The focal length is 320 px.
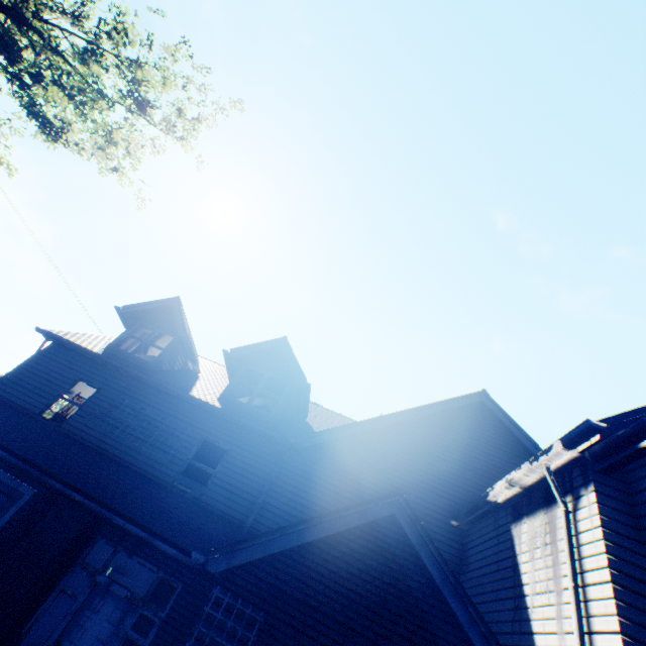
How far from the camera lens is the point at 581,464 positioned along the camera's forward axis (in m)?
5.30

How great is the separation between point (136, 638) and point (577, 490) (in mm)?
9176

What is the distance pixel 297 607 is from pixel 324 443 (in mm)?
4754

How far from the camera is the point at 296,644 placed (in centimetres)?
523

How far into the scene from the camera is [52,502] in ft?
27.7

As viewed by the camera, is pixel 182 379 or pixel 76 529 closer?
pixel 76 529

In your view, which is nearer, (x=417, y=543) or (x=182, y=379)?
(x=417, y=543)

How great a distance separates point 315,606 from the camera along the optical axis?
5.58 metres

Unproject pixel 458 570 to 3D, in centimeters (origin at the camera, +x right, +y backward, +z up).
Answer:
(343, -816, -626)

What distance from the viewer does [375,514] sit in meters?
6.18

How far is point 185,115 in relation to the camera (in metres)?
15.4

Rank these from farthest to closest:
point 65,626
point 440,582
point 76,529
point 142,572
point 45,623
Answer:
point 142,572 → point 45,623 → point 76,529 → point 65,626 → point 440,582

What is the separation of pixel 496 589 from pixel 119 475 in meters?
9.21

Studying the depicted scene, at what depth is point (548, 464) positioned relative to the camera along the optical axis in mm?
5656

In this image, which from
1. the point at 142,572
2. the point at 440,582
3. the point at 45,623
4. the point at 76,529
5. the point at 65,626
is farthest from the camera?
the point at 142,572

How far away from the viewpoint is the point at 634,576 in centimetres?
415

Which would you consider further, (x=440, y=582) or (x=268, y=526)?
(x=268, y=526)

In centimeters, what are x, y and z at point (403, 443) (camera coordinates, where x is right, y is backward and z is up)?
(258, -1037, -387)

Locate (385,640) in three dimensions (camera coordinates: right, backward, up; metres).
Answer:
(1.03, -5.36, -5.26)

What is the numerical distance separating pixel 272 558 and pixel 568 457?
5527mm

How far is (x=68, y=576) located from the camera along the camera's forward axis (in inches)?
293

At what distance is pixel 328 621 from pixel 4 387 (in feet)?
39.4

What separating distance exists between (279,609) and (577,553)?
480 cm
